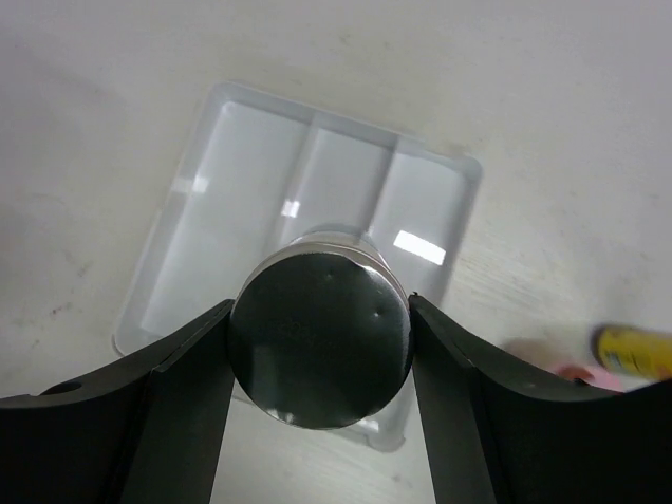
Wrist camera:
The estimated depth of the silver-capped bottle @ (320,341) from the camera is 120 mm.
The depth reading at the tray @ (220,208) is 407 mm.
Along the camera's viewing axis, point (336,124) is 406 mm out.
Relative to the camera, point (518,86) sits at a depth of 409 mm.
